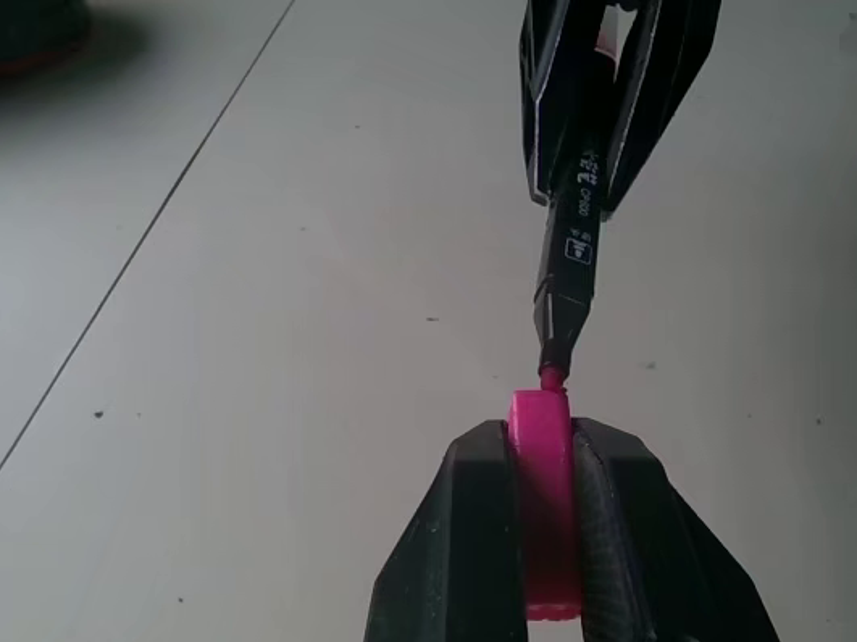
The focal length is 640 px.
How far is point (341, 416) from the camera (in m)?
0.19
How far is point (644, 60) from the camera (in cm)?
12.1
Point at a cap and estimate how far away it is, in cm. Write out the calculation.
Location: (543, 486)
Edges: (535, 390), (559, 618)
Apparent span = sqrt((559 - 535)^2 + (618 - 390)^2) = 229 px
Actual span: about 3.2 cm
Depth = focal length * actual span / apparent span = 640 * 3.2 / 229 = 8.9 cm
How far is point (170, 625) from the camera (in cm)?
15.6
